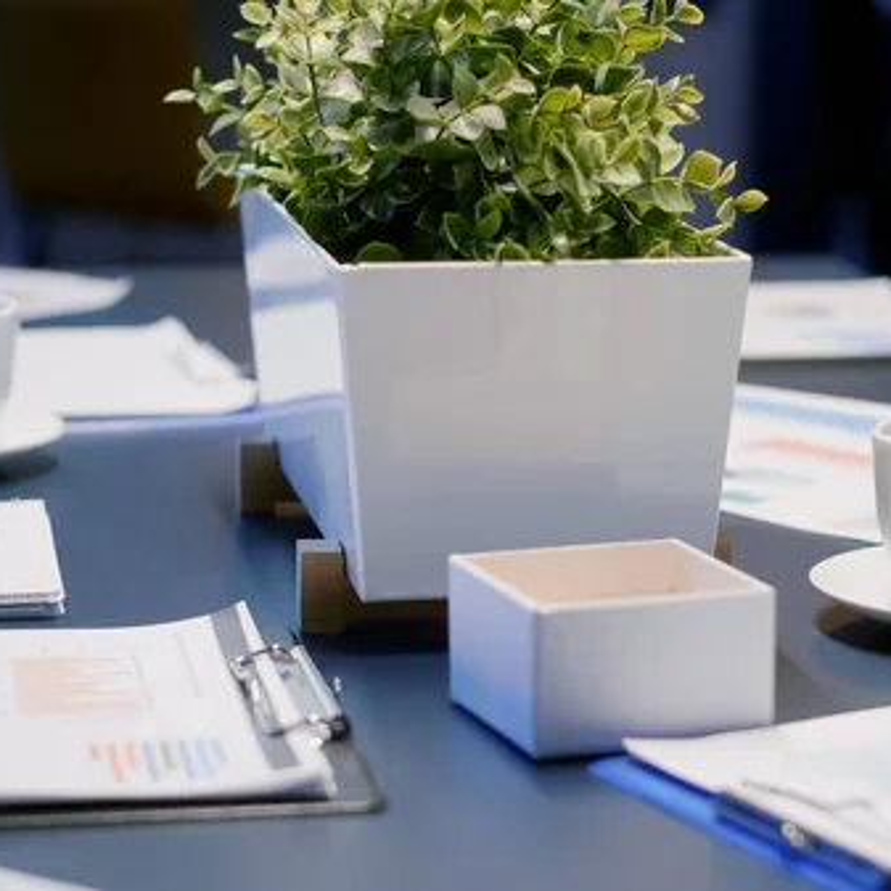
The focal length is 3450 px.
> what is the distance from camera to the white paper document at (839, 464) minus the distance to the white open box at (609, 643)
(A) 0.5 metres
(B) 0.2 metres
A
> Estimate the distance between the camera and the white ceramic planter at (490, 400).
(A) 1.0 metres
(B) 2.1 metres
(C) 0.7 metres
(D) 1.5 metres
D
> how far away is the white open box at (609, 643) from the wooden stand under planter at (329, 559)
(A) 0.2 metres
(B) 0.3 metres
A
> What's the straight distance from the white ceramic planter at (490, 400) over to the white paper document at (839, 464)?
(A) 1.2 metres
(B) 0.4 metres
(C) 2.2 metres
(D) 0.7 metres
B
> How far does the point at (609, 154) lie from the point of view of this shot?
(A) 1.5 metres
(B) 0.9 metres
A
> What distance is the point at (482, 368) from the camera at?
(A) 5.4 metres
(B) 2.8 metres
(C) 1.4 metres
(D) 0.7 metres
C
